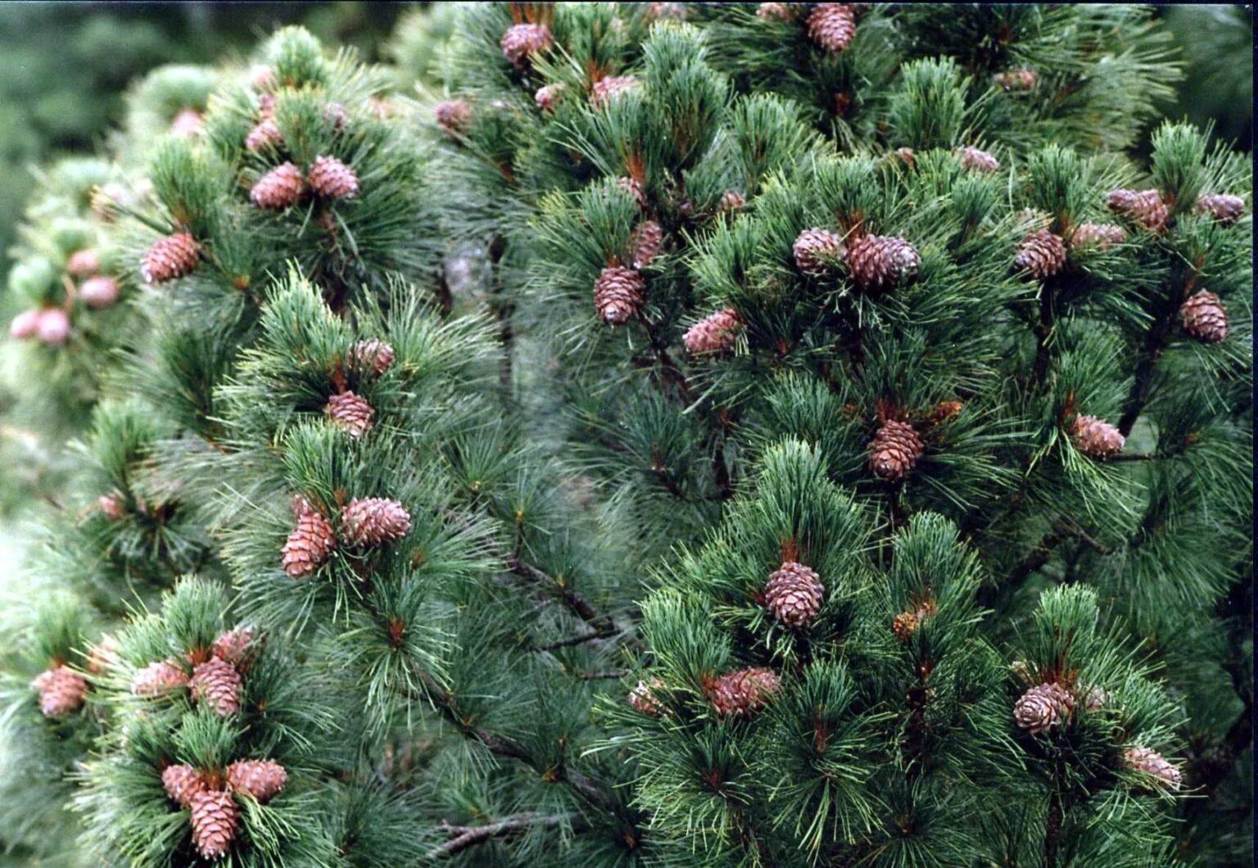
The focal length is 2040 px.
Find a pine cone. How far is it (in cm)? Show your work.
Pixel: (882, 260)
Edge pixels: (848, 262), (921, 259)
Span in pixels = √((921 - 848)² + (262 - 259)²) = 73 px
Physical span ≈ 5.0 cm
Distance from the camera = focal length · physical span / span in pixels = 2040 · 5.0 / 73 = 139.7 cm
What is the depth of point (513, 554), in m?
1.555
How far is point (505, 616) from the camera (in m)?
1.564
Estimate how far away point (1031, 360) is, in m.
1.526
